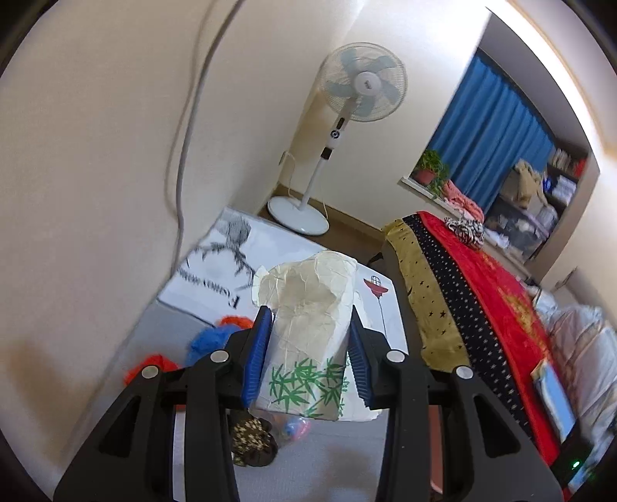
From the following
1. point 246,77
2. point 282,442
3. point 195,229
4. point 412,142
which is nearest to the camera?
point 282,442

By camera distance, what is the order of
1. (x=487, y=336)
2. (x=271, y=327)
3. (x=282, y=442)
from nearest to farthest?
(x=271, y=327) → (x=282, y=442) → (x=487, y=336)

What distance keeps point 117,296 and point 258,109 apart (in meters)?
0.441

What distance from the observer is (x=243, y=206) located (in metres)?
0.782

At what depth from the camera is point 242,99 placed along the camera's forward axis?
32.7 centimetres

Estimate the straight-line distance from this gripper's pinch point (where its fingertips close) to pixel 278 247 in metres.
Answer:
0.415

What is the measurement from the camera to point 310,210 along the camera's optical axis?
58.06 inches

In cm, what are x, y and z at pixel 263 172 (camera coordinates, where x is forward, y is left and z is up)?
(87.1, 17.5, 30.9)

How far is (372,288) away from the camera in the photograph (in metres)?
0.564

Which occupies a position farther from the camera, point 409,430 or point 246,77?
point 246,77

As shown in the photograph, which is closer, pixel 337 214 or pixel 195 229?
pixel 195 229

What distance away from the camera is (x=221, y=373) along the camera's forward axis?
0.225 ft

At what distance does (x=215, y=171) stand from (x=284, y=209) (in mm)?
985

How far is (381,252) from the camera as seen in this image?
127.9 cm

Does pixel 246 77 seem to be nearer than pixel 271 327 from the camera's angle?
No

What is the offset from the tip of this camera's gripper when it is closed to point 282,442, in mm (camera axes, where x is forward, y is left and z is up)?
(91, 33, -197)

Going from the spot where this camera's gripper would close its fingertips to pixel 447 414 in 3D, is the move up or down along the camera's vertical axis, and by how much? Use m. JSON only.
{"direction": "down", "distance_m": 0.019}

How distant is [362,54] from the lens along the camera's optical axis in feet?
2.613

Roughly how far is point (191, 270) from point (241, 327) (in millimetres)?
157

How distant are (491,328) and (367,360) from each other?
0.614 m

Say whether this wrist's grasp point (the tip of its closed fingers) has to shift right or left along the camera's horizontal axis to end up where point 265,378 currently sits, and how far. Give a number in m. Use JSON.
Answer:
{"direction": "left", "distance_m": 0.020}

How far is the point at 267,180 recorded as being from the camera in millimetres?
1048

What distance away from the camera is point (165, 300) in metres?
0.311

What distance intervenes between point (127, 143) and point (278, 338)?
7.57 inches

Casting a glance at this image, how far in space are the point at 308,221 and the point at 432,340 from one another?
947 mm

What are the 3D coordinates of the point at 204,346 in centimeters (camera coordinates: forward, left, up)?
(25.8, 13.0, -11.6)

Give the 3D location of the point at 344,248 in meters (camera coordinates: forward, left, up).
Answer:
(1.388, -0.204, 0.022)
